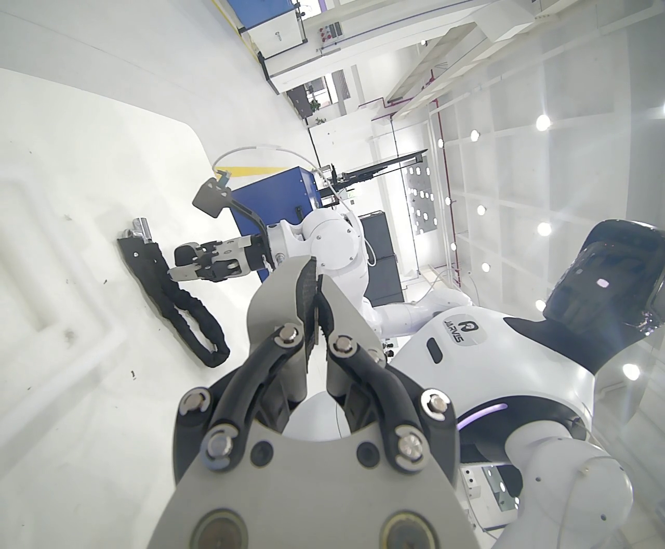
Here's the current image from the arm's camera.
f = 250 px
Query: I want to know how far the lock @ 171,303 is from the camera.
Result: 39.0 centimeters
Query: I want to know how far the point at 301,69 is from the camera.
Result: 457.5 centimeters
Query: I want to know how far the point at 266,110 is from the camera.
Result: 412.4 centimeters
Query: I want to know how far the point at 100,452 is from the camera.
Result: 24.2 centimeters
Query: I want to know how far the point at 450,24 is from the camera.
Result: 392.1 centimeters
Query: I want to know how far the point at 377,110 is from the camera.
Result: 642.5 centimeters
